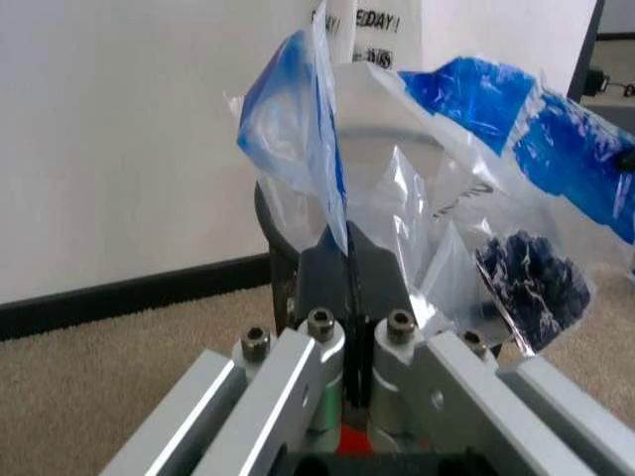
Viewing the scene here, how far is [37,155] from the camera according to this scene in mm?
418

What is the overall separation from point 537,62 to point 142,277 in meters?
0.78

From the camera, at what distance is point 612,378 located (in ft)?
1.58

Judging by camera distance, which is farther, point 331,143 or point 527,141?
point 527,141

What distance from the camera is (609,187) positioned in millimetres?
192

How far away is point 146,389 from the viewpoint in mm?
456

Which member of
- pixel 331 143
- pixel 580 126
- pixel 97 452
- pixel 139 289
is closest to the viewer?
pixel 331 143

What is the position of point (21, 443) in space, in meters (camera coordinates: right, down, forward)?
(-0.365, 0.190, 0.398)

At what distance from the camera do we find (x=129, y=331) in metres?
0.52

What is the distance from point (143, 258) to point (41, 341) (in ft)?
0.59

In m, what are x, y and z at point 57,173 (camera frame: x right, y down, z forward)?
(-0.349, -0.068, 0.432)

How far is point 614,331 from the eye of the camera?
1.793 feet

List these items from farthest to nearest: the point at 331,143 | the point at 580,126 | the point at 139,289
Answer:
the point at 139,289 > the point at 580,126 > the point at 331,143

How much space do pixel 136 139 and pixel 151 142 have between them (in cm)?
1.9

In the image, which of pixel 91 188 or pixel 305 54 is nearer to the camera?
pixel 305 54

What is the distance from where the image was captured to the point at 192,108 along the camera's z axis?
455mm

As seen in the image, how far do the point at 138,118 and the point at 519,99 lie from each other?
0.44 metres

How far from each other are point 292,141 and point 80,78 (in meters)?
0.40

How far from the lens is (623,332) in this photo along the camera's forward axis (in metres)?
0.55

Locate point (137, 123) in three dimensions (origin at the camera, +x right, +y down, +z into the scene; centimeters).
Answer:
(-24.4, -12.0, 43.9)

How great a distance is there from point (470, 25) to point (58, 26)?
1.939 feet

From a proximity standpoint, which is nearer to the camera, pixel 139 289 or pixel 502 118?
pixel 502 118

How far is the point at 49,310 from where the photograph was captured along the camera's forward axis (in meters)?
0.50
